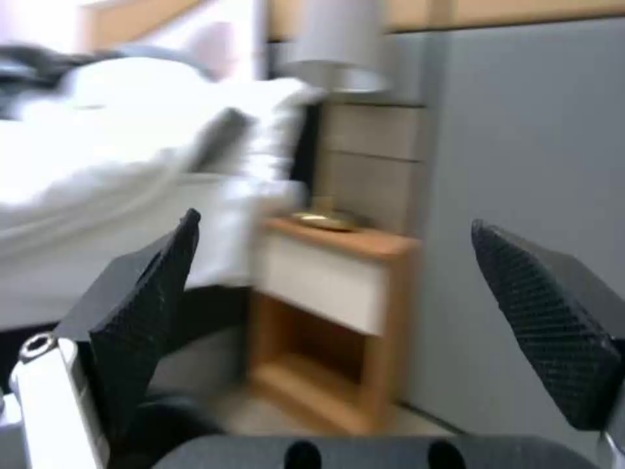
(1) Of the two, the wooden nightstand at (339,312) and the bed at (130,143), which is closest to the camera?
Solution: bed
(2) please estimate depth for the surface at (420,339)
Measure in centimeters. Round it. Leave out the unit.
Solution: 100
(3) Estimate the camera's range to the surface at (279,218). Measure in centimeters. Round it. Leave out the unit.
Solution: 96
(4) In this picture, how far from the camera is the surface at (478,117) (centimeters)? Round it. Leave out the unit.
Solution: 88
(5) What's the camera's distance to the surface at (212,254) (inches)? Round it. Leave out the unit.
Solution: 31
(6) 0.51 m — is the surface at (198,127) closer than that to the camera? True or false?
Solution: false
